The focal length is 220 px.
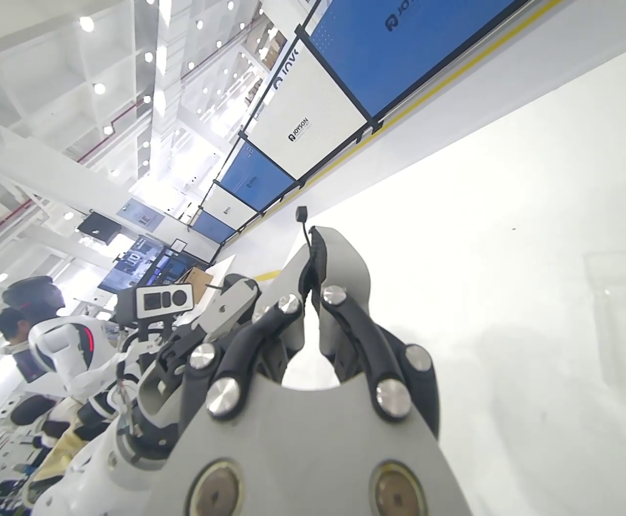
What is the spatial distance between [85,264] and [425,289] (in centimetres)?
560.3

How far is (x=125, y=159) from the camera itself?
444.6cm

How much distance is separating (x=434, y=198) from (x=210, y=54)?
6.394 m

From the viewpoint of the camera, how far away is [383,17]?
1.339 meters

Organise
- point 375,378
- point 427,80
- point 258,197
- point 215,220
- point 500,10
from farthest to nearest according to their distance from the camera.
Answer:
point 215,220, point 258,197, point 427,80, point 500,10, point 375,378

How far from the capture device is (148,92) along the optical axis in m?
4.160

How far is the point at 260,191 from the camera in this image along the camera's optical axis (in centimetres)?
317.8

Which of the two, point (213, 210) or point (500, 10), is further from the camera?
point (213, 210)

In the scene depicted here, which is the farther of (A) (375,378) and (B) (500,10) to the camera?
(B) (500,10)

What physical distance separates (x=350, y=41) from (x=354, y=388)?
2.008m

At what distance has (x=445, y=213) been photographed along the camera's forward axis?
1.096 feet

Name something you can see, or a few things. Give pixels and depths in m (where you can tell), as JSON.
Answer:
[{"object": "worktop", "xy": [489, 253], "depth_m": 0.259}, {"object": "zip tie", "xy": [301, 215]}]

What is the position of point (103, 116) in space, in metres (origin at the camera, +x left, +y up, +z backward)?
(3.800, 2.126, -3.662)

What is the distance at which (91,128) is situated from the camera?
11.845 ft

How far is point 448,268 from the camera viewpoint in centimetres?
28.6

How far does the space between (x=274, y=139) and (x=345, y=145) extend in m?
0.795

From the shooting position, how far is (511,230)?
0.253 meters

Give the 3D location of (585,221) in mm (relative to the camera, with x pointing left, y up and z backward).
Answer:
(-247, 20, -210)
